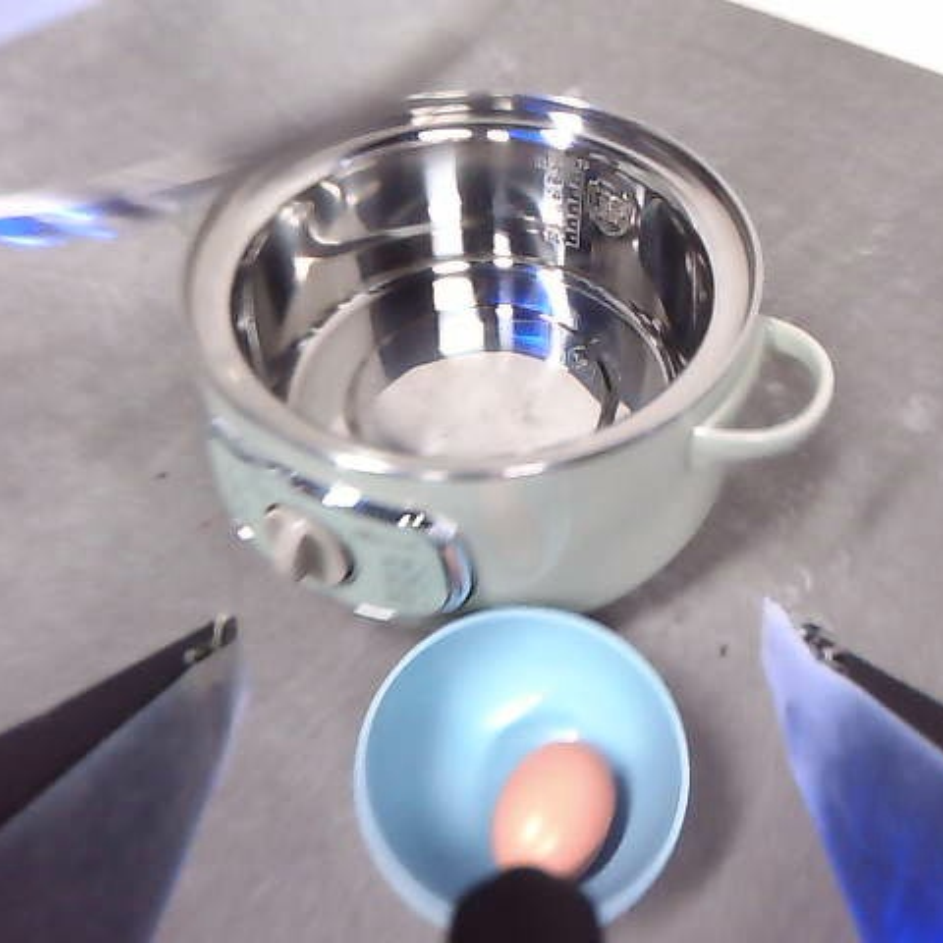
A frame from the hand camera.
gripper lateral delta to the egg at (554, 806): right 0.017 meters
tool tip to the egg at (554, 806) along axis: 0.143 meters
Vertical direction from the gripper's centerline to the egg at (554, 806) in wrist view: down
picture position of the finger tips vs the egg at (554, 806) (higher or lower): higher
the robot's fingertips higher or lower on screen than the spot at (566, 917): higher
